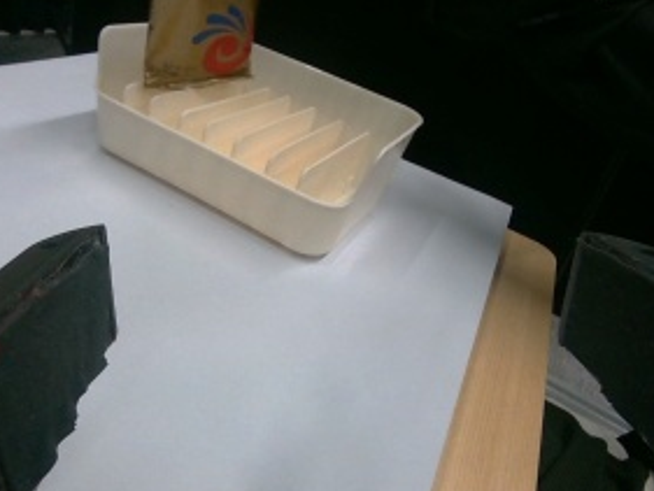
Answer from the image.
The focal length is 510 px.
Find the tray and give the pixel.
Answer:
(257,189)
